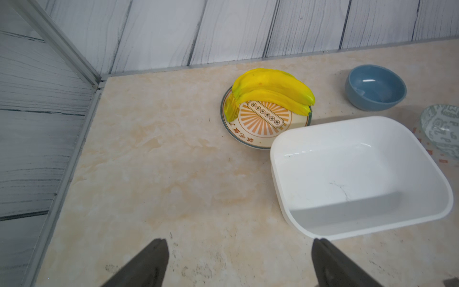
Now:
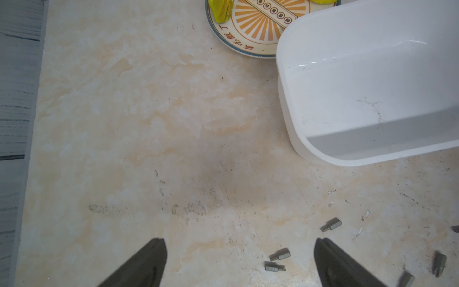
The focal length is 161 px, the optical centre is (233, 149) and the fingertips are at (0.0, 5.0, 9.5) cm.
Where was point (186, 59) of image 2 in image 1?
[202, 142]
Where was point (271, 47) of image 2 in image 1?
[266, 140]
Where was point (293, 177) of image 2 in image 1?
[285, 243]
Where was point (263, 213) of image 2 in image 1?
[261, 277]
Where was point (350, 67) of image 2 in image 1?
[322, 158]
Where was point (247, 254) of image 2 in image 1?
out of view
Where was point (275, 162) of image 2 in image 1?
[270, 230]
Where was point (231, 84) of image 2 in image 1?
[236, 163]
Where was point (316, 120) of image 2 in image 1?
[299, 196]
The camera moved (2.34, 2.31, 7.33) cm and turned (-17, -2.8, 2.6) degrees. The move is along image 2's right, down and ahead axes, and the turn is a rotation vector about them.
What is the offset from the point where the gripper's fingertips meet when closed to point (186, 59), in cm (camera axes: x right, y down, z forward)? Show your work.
Same point in image 1: (202, 142)
Lens distortion: small, but non-square pixels can throw off triangulation
Depth by eye ~ 25.7 cm
Right of the camera ~ -7.6 cm
Down from the camera ~ -13.5 cm
Offset = (right, down, depth) - fingertips = (-7.6, -13.5, 25.7) - (0.0, 5.0, 9.5) = (-7.6, -18.5, 16.2) cm
Would the fingertips close on that exact spot? no
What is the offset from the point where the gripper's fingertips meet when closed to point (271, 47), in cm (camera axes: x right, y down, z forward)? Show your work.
Same point in image 1: (266, 140)
Lens distortion: small, but non-square pixels can throw off triangulation
Depth by eye ~ 23.6 cm
Right of the camera ~ 5.6 cm
Down from the camera ~ -14.0 cm
Offset = (right, down, depth) - fingertips = (5.6, -14.0, 23.6) - (0.0, 5.0, 9.5) = (5.6, -19.0, 14.1) cm
Would the fingertips close on that exact spot? no
